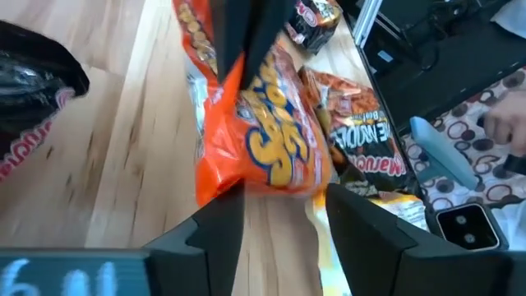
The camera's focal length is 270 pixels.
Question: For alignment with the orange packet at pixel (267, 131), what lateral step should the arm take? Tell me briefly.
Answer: 0.9 cm to the left.

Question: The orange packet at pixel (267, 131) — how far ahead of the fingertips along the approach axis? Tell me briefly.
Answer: Estimated 2.1 cm.

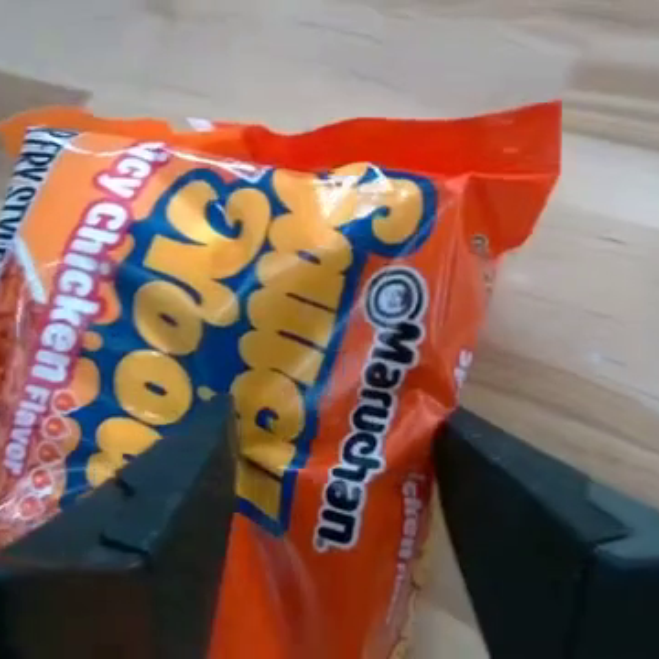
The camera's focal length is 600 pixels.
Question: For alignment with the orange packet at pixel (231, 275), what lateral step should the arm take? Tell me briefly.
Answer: 1.9 cm to the left.

